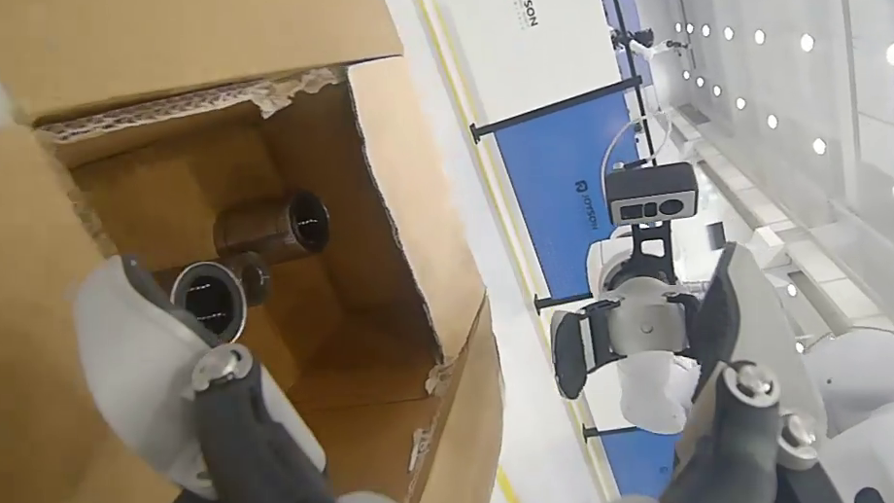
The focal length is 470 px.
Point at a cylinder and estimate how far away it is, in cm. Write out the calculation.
Pixel: (283, 228)
Opposite edges: (264, 200), (278, 261)
Apparent size = √((278 - 264)² + (261 - 200)²) = 63 px
Physical size ≈ 4.8 cm
Depth = focal length × physical size / apparent size = 470 × 4.8 / 63 = 35.8 cm
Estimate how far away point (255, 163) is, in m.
0.406
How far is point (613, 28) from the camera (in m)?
2.910
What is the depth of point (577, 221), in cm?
336.6
